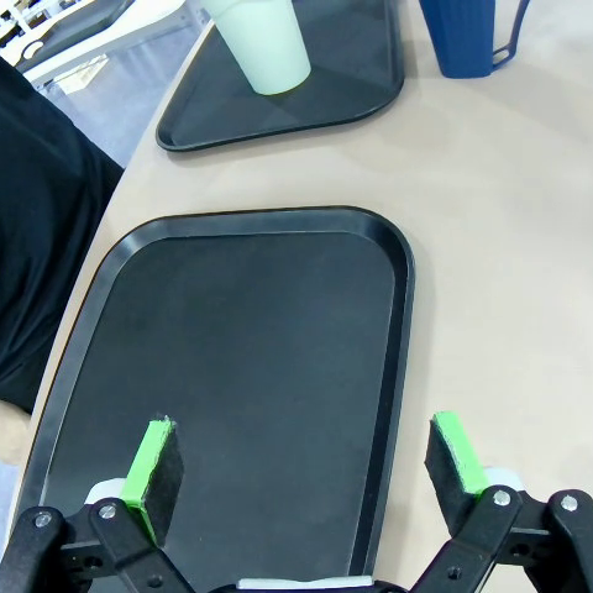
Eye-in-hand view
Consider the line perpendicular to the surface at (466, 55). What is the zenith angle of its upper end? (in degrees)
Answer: 85
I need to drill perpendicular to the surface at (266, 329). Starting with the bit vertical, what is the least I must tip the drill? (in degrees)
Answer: 0
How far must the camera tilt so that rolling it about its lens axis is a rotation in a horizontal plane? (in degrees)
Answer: 35
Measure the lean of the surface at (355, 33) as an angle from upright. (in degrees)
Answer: 88
